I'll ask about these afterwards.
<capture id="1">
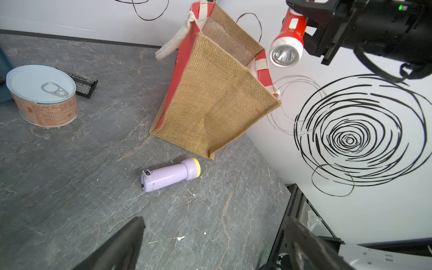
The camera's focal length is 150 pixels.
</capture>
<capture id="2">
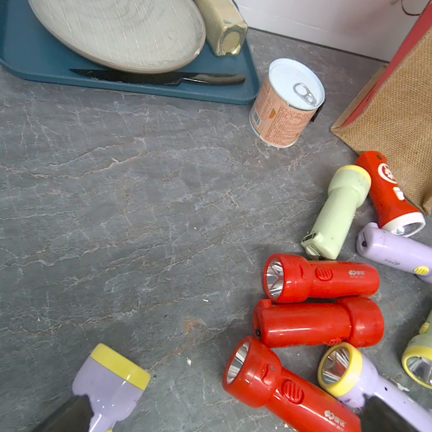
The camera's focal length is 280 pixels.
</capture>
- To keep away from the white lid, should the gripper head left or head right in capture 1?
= right
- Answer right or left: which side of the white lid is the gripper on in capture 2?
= left
